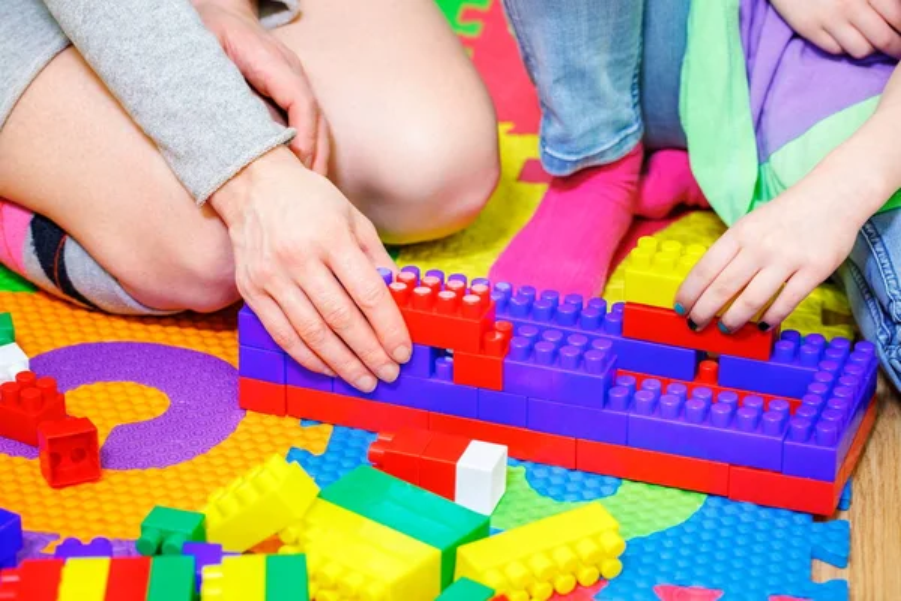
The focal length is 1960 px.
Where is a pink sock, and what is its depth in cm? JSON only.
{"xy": [574, 230], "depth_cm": 129.7}
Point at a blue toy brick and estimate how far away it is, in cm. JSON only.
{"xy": [706, 427], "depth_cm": 106.7}
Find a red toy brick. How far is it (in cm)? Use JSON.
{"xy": [652, 468], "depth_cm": 109.0}
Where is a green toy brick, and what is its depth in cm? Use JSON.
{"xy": [409, 513], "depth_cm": 101.4}
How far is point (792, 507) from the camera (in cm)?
106.7
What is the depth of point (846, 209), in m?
1.097
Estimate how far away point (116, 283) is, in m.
1.221
